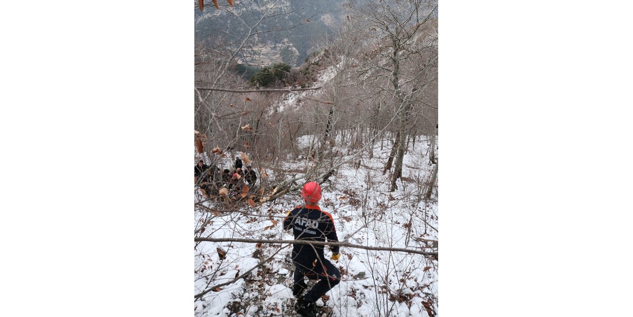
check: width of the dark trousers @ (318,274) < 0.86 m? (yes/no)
yes

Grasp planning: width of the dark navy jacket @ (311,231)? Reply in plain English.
About 0.58 m.

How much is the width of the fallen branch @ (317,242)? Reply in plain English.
About 0.03 m, judging by the image.

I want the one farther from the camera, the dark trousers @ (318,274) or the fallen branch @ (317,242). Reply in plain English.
It would be the dark trousers.

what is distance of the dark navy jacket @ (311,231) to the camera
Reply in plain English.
The dark navy jacket @ (311,231) sits about 3.28 m away.

